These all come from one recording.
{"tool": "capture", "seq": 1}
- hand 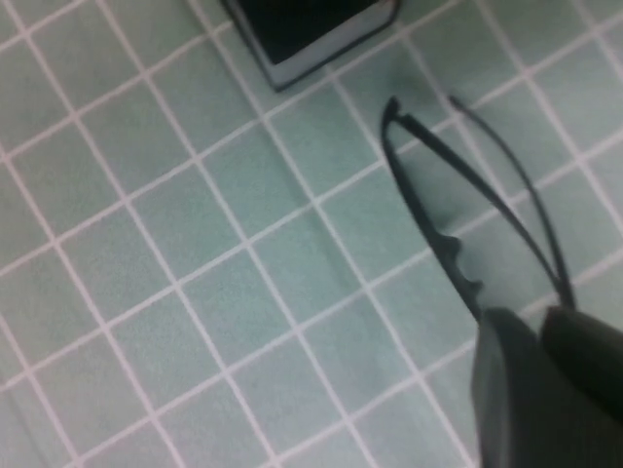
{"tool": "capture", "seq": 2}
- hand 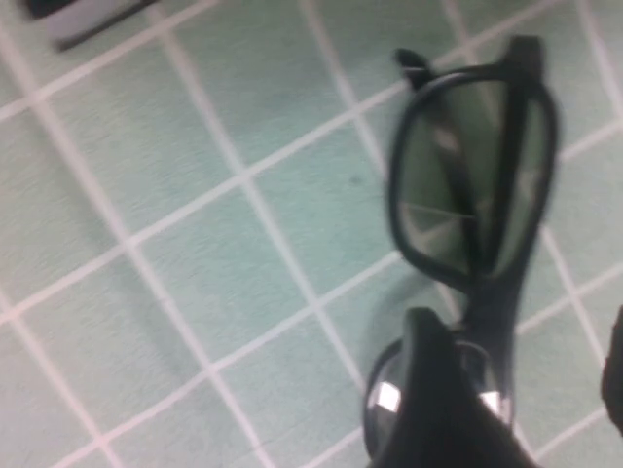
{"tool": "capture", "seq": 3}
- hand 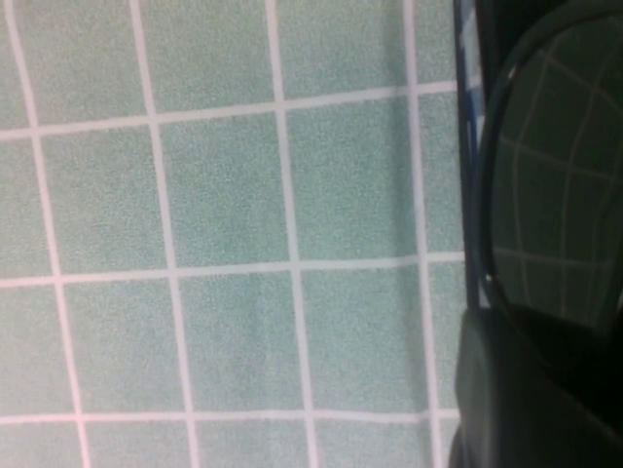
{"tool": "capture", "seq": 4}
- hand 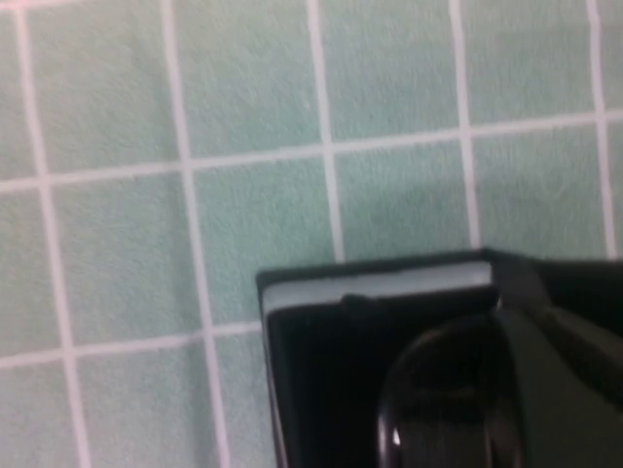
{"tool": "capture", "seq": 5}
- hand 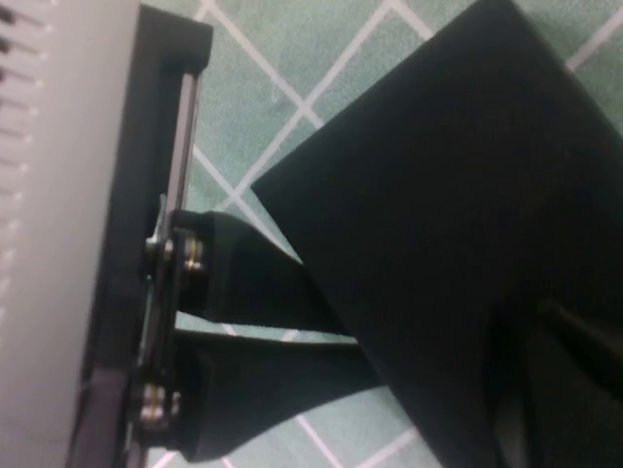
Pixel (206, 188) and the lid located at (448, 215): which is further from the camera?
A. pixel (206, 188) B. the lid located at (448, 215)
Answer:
A.
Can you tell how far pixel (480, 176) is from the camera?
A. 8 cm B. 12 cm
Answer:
B.
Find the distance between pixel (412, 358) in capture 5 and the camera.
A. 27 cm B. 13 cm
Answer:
B.
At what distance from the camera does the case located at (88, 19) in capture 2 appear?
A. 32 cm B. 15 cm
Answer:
B.
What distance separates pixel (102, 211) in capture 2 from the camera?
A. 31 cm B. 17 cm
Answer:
B.
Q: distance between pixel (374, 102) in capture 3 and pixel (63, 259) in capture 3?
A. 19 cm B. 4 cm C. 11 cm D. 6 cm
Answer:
C.
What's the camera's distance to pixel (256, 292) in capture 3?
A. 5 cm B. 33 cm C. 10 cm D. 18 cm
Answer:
D.
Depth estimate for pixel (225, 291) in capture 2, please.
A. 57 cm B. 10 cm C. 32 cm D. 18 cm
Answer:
D.
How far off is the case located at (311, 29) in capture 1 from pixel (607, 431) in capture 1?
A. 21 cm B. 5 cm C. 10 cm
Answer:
A.
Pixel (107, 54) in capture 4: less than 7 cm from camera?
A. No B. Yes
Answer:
A.
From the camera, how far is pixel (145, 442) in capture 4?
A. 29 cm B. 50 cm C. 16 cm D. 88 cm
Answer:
C.
